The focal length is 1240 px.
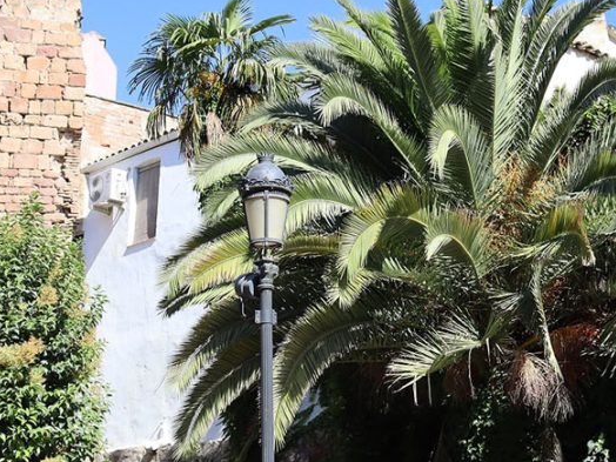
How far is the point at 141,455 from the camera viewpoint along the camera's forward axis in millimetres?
20862

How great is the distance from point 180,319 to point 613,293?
10.8 metres

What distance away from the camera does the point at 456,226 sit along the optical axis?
1158 centimetres

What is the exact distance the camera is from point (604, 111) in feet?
48.5

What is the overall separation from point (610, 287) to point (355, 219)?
274 centimetres

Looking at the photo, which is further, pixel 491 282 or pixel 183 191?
pixel 183 191

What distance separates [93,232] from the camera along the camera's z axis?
80.1 ft

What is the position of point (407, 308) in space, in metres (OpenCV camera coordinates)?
(1.02, 0.80, 12.71)

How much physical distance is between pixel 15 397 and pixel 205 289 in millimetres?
2377

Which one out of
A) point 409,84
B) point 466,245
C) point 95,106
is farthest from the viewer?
point 95,106

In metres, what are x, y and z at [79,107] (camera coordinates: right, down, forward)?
(-3.59, -1.95, 20.24)

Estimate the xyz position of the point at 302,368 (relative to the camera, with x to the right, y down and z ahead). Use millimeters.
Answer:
(-49, 1385, 12558)

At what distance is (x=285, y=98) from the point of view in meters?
15.3

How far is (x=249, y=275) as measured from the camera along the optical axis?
9.55 metres

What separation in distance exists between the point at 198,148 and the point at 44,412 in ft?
16.4

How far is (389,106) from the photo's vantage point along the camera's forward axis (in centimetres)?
1396

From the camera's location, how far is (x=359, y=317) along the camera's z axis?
12.7m

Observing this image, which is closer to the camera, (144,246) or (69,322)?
(69,322)

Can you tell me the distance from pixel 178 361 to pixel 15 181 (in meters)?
6.85

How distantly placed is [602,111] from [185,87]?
6.31 metres

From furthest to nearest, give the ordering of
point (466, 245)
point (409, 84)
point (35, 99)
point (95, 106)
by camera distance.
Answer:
point (95, 106)
point (35, 99)
point (409, 84)
point (466, 245)

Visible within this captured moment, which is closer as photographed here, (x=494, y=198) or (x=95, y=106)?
(x=494, y=198)

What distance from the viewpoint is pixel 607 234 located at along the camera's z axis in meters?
12.1
